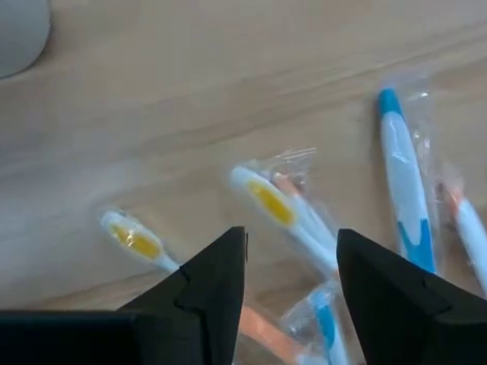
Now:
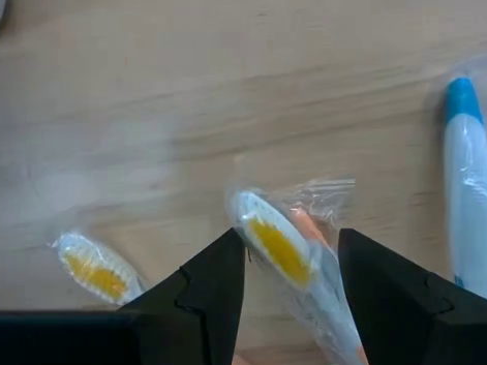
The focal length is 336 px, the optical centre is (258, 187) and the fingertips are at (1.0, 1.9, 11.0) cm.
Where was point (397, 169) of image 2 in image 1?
[347, 138]
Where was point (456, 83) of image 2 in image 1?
[385, 91]
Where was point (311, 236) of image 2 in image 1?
[290, 192]
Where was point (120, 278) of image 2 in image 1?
[152, 244]
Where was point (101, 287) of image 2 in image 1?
[141, 251]
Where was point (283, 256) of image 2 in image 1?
[275, 207]
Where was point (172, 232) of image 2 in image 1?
[186, 204]
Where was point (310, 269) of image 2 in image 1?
[293, 215]
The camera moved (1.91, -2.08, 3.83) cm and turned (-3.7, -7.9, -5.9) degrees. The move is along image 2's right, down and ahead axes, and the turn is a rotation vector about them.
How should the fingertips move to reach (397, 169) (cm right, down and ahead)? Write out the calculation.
In image 1: (347, 138)
Lens distortion: small
Corrected for the turn = (347, 138) rotated by (3.7, 7.9, 5.9) degrees = (406, 125)
Parallax in y = 125 − 169 = -44 px
Pixels from centre = 125 − 187 = -62 px
Depth = (focal length × move down − pixels from centre × move ahead) ÷ parallax = (336 × (-2.08) − (-62) × 3.83) ÷ (-44) = (-698.88 − (-237.46)) ÷ (-44) = -461.42 ÷ (-44) = 10.5 cm
Right of the camera = (x − centre x) × depth ÷ focal length = (397 − 258) × 10.5 ÷ 336 = 4.3 cm
Down from the camera = (y − centre y) × depth ÷ focal length = (169 − 187) × 10.5 ÷ 336 = -0.6 cm
From the fingertips = (right, down, depth) − fingertips = (4.3, -0.6, 10.5) − (1.0, 1.9, 11.0) = (3.3, -2.5, -0.5) cm
Between the fingers? no
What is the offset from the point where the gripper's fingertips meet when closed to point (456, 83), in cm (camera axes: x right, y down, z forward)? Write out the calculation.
In image 1: (385, 91)
Lens distortion: small
Corrected for the turn = (385, 91) rotated by (3.7, 7.9, 5.9) degrees = (456, 77)
Parallax in y = 77 − 83 = -6 px, too small to triangulate
Estimated depth ≈ 9.7 cm
Right of the camera = (x − centre x) × depth ÷ focal length = (456 − 258) × 9.7 ÷ 336 = 5.7 cm
Down from the camera = (y − centre y) × depth ÷ focal length = (83 − 187) × 9.7 ÷ 336 = -3.0 cm
From the fingertips = (right, down, depth) − fingertips = (5.7, -3.0, 9.7) − (1.0, 1.9, 11.0) = (4.7, -4.9, -1.3) cm
Between the fingers? no
